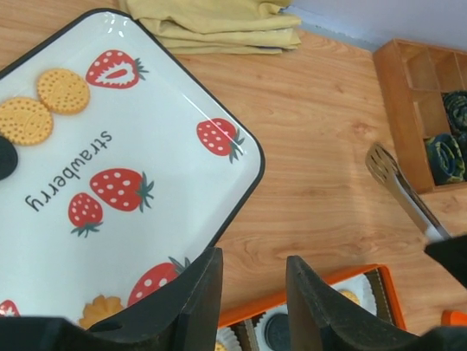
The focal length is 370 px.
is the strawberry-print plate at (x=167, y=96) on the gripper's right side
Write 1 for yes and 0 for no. 0
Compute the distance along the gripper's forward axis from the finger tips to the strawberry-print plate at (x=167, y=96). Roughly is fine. Looks like 30 centimetres.
